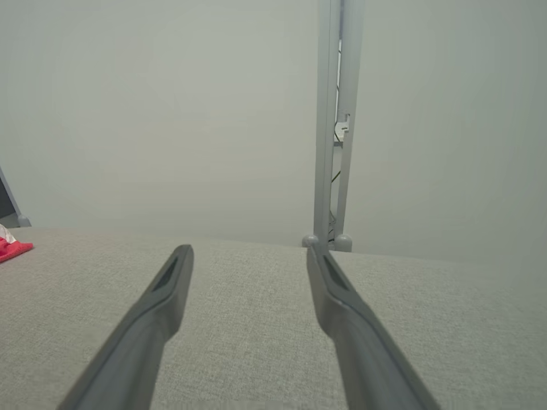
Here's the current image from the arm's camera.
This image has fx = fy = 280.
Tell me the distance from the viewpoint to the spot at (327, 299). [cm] 8.0 cm
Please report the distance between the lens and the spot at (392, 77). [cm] 52.4 cm
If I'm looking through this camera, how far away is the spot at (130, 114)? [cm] 64.3 cm
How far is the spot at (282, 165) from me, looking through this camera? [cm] 61.5 cm
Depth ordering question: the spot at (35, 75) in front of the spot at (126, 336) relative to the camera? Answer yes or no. No
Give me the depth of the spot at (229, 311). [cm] 24.4 cm
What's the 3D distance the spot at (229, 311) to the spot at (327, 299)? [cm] 18.6 cm
